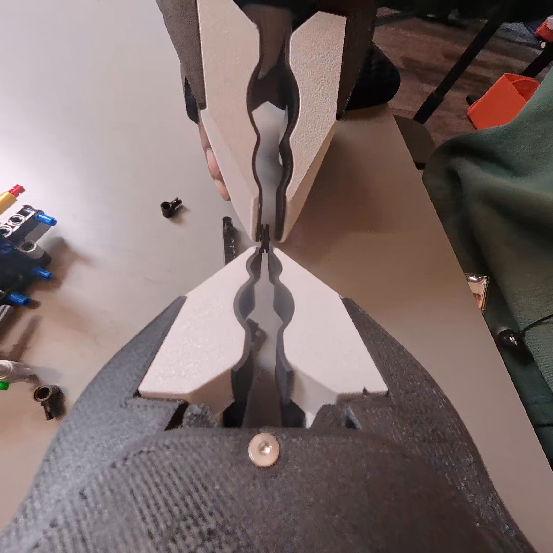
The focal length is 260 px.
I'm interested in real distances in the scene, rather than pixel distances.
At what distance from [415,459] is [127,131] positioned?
0.251 m

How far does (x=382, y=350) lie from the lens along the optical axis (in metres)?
0.078

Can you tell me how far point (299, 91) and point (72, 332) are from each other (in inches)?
6.56

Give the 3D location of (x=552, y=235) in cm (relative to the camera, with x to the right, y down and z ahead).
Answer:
(19.2, -2.9, 18.9)

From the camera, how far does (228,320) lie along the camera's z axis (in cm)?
8.5

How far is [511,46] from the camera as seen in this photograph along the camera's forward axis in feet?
8.815

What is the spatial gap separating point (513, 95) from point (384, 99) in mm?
2152

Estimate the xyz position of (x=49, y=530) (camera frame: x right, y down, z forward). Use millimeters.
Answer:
(-36, 40, 39)

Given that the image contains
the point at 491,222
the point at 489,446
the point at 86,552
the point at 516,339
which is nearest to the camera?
the point at 86,552

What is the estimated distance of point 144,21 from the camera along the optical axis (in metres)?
0.253

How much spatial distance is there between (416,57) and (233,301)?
2923mm

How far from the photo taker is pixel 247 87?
0.112 meters

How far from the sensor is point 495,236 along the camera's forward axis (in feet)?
0.717

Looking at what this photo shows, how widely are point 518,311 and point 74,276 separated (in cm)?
29.5

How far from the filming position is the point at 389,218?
23.0 centimetres

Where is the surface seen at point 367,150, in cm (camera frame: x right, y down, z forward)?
(8.9, -12.7, 26.1)

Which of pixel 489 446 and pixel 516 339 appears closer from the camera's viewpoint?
pixel 489 446

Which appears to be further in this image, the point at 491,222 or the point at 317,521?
the point at 491,222

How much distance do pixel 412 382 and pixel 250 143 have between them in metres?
0.112

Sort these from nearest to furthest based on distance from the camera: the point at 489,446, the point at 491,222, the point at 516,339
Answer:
the point at 489,446, the point at 516,339, the point at 491,222

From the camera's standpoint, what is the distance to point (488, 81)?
7.430ft

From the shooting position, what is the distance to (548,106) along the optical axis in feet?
0.700

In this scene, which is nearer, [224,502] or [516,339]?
[224,502]
